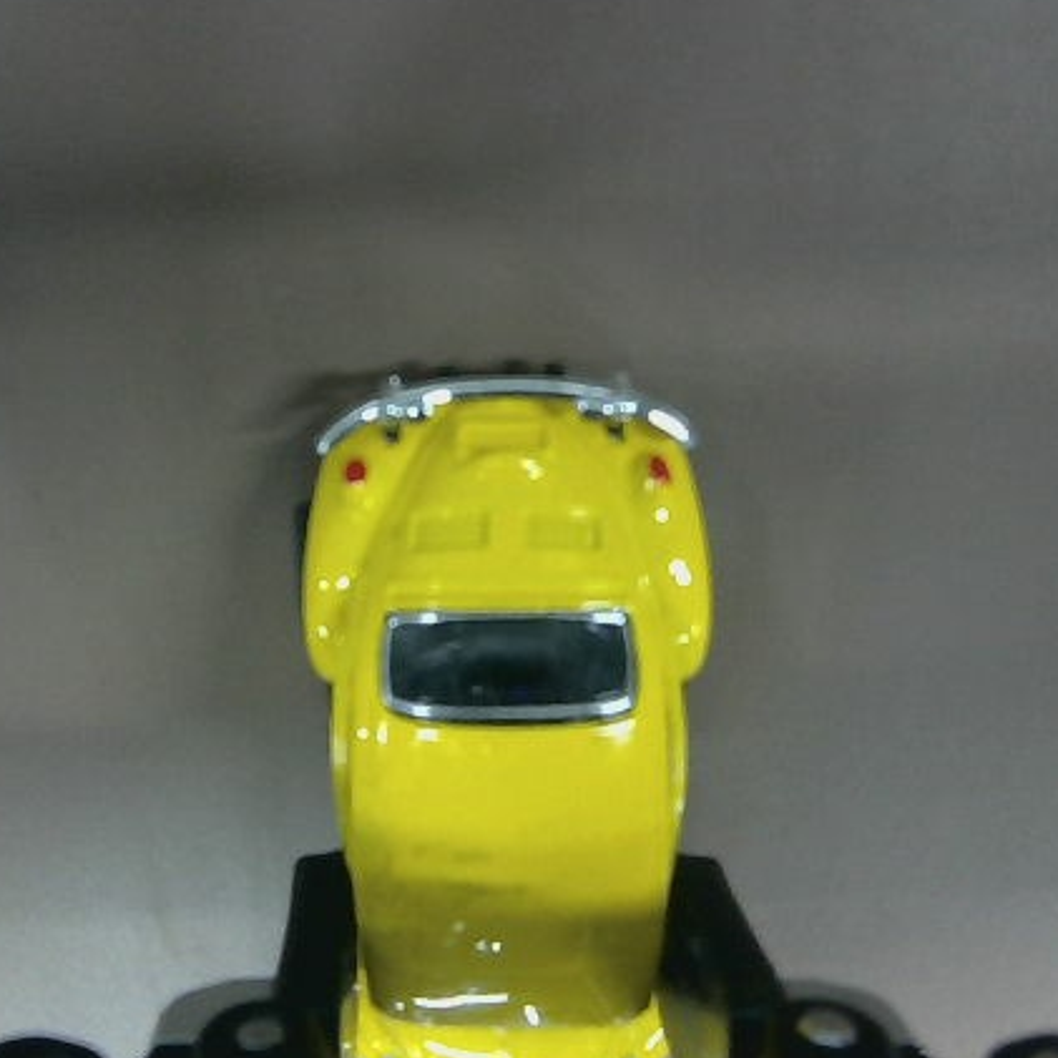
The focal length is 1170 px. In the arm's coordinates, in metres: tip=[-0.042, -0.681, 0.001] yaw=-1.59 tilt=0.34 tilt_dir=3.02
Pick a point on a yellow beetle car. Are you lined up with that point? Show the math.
Yellow beetle car: at (503, 569)
Spot straight below the gripper: (504, 927)
Error right in the picture ≈ -0.001 m
Error up in the picture ≈ 0.063 m
Picture right, in the arm's axes = (cos(yaw), sin(yaw)) = (cos(-1.59), sin(-1.59)) = (-0.019, -1.000)
Picture up, in the arm's axes = (-sin(yaw), cos(yaw)) = (1.000, -0.019)
Move = error right × picture right + error up × picture up = -0.001 × (-0.019, -1.000) + 0.063 × (1.000, -0.019) = (0.063, 0.000) m
New position = tip + move = (-0.042, -0.681) + (0.063, 0.000) = (0.021, -0.681) m
Length of the move = √(0.063² + 0.000²) = 0.063 m
Lined up (within 0.02 m)? 0.063 ≥ 0.02, so no
